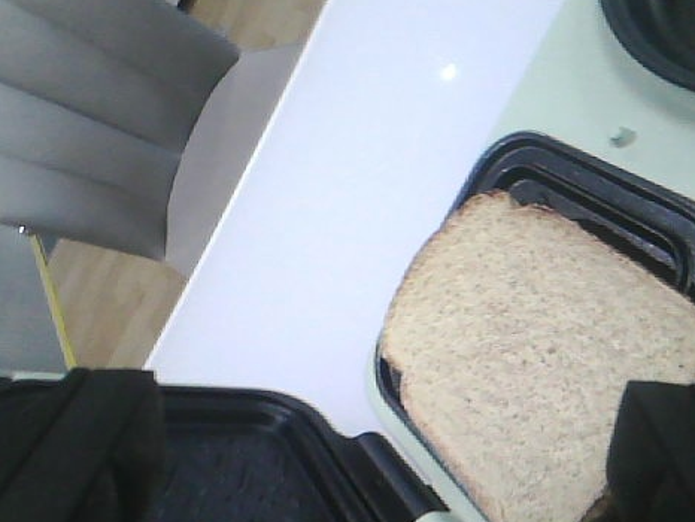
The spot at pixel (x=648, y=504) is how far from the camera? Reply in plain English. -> Roughly 9.2cm from the viewpoint.
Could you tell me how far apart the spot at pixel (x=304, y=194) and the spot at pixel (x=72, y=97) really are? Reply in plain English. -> Approximately 98.0cm.
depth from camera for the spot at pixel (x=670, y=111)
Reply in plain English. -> Looks like 25.6cm.
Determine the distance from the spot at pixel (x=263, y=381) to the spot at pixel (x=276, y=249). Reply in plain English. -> I get 9.8cm.
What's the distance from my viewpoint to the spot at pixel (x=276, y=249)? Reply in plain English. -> I'd say 54.1cm.
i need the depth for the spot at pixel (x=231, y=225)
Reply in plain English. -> 60.2cm from the camera.
